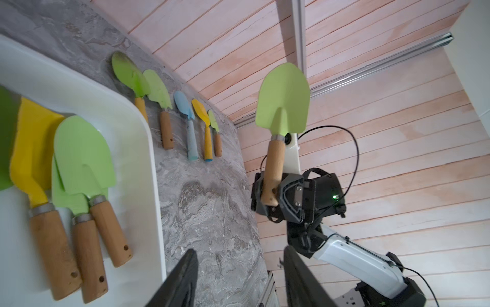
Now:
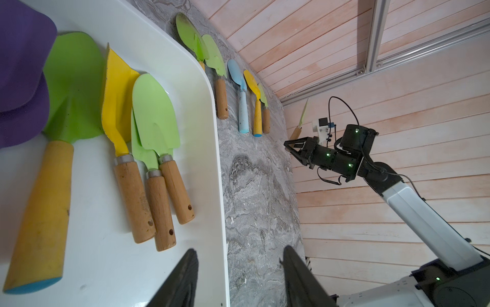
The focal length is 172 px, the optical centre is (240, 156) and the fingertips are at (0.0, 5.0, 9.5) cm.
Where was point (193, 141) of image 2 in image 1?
[130, 178]
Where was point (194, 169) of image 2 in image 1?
[133, 206]
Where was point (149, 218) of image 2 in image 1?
[73, 269]
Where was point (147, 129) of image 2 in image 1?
[73, 172]
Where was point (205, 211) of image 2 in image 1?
[144, 248]
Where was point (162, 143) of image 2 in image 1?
[94, 184]
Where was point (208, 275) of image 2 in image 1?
out of view
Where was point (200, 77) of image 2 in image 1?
[134, 116]
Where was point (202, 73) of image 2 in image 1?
[136, 113]
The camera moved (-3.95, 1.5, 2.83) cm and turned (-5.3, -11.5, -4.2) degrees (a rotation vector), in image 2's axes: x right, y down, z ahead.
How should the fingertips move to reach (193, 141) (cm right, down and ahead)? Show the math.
Match in image 1: (130, 178)
Lens distortion: small
Without the rotation = (130, 178) rotated by (5.3, 11.5, 4.2) degrees = (173, 155)
Shift in x = 173 - 193 = -20 px
Pixels from centre = 173 - 240 = -67 px
Depth = (focal length × move right - pixels from centre × move ahead) / shift = (172 × (-3.95) - (-67) × 2.83) / (-20) = (-679.4 - (-189.61)) / (-20) = -489.79 / (-20) = 24.5 cm
Right of the camera = (x - centre x) × depth / focal length = (193 - 240) × 24.5 / 172 = -6.7 cm
Down from the camera = (y - centre y) × depth / focal length = (141 - 156) × 24.5 / 172 = -2.1 cm
Offset = (right, down, depth) - fingertips = (-6.7, -2.1, 24.5) - (0.0, 5.0, 9.5) = (-6.7, -7.1, 15.0) cm
Between the fingers? no
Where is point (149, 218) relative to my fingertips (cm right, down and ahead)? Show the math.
Match in image 1: (73, 269)
Lens distortion: small
Without the rotation = (73, 269) rotated by (5.3, 11.5, 4.2) degrees = (130, 224)
Shift in x = 130 - 149 = -19 px
Pixels from centre = 130 - 240 = -110 px
Depth = (focal length × move right - pixels from centre × move ahead) / shift = (172 × (-3.95) - (-110) × 2.83) / (-19) = (-679.4 - (-311.3)) / (-19) = -368.1 / (-19) = 19.4 cm
Right of the camera ≈ -10.3 cm
Down from the camera ≈ 6.5 cm
Offset = (right, down, depth) - fingertips = (-10.3, 6.5, 19.4) - (0.0, 5.0, 9.5) = (-10.3, 1.5, 9.9) cm
Between the fingers? no
